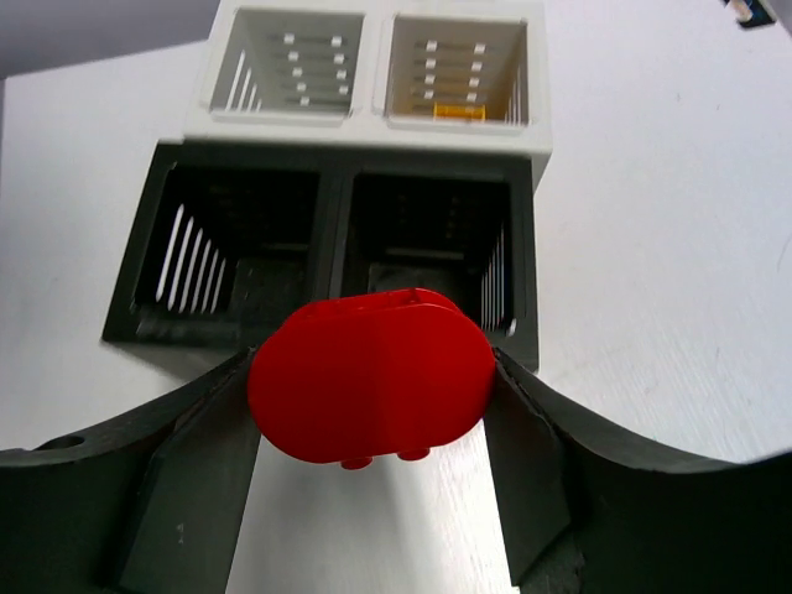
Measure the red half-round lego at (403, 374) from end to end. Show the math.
Actual size ≈ 6.3 cm
Opposite edges: (249, 397), (494, 362)
Apparent size = √((494 - 249)² + (397 - 362)²) = 247 px
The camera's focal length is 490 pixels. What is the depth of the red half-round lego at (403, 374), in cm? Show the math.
Depth = focal length · actual size / apparent size = 490 · 6.3 / 247 = 12.5 cm
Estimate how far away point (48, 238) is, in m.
0.373
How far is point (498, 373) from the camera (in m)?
0.125
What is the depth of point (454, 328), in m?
0.121
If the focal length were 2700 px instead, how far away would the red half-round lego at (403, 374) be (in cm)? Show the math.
Depth = focal length · actual size / apparent size = 2700 · 6.3 / 247 = 68.9 cm
